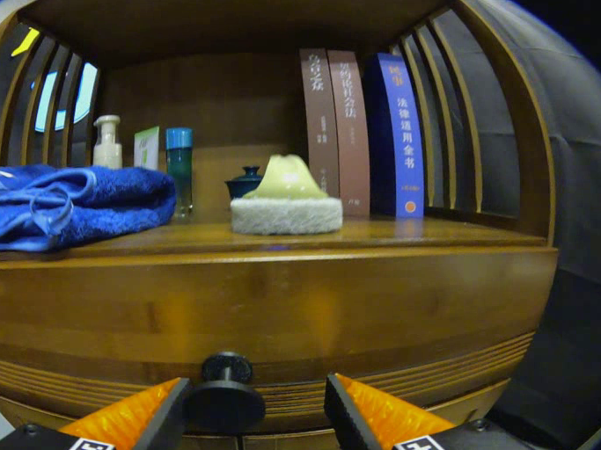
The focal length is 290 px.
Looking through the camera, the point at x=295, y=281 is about 138 millimeters away.
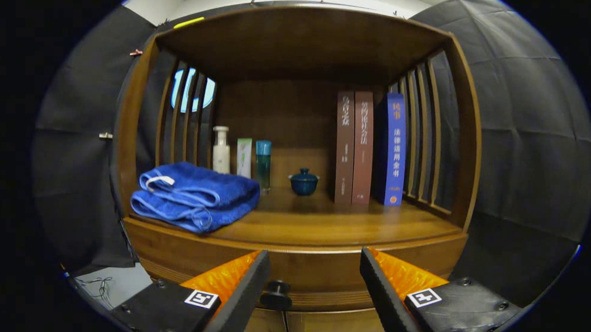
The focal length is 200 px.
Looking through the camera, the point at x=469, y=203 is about 187 millimeters away.
